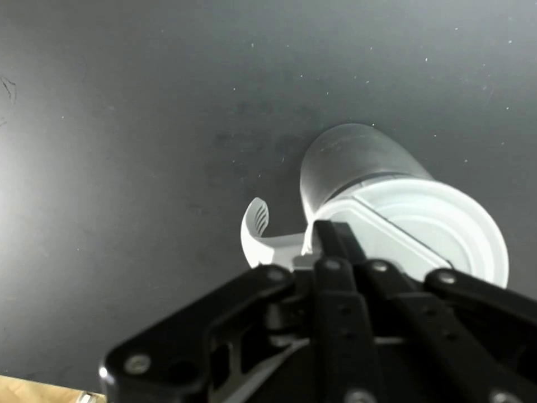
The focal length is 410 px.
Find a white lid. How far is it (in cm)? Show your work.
Position in the image: (432, 211)
Edge pixels: (326, 203), (504, 241)
Size in the image = sqrt((504 - 326)^2 + (241 - 203)^2) = 182 px
Real size: about 7.4 cm
Distance from the camera = focal length * real size / size in the image = 410 * 7.4 / 182 = 16.7 cm
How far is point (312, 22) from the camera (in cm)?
37.3
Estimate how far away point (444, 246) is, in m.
0.17
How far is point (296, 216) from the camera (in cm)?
42.5
